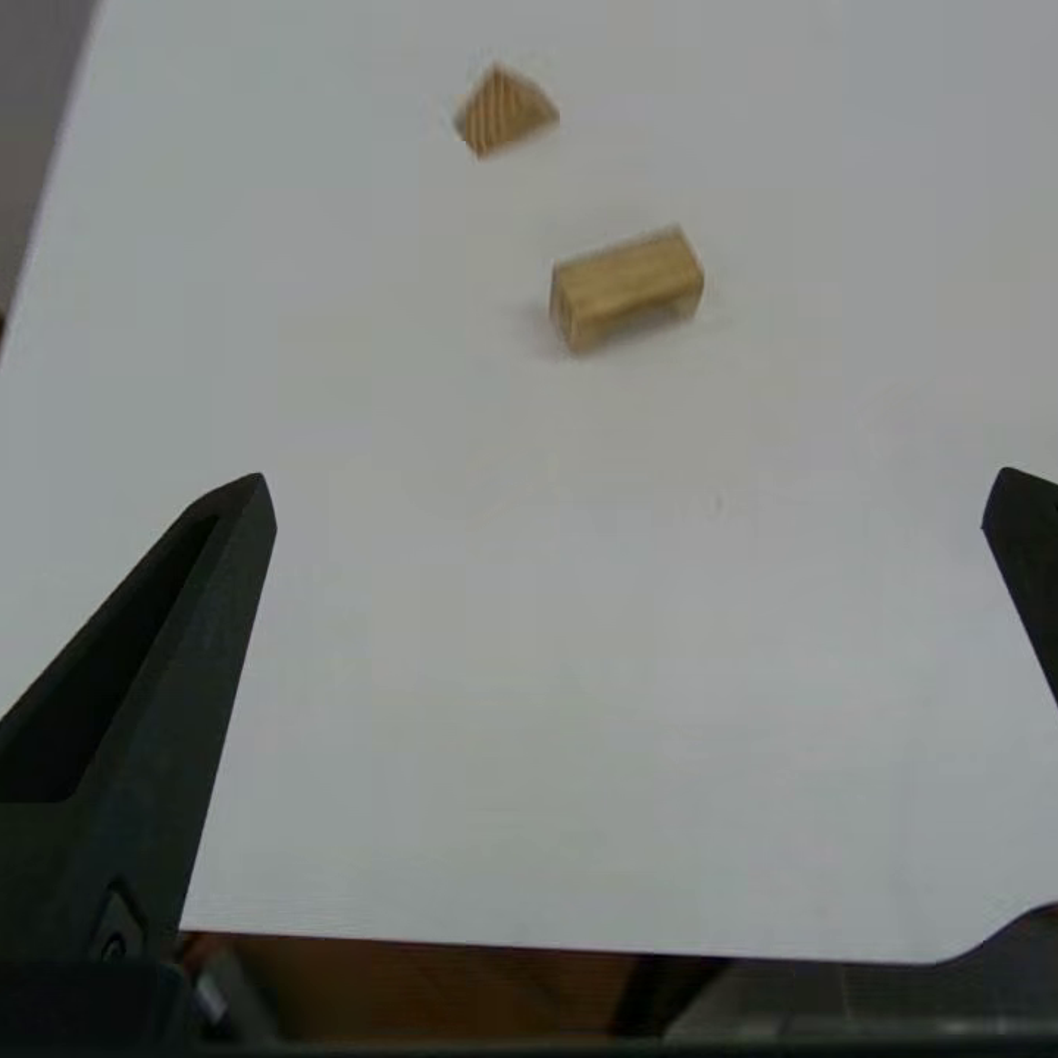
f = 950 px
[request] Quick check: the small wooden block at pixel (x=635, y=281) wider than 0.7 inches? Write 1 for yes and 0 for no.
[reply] 1
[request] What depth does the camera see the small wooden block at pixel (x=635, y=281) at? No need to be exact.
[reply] About 16 inches
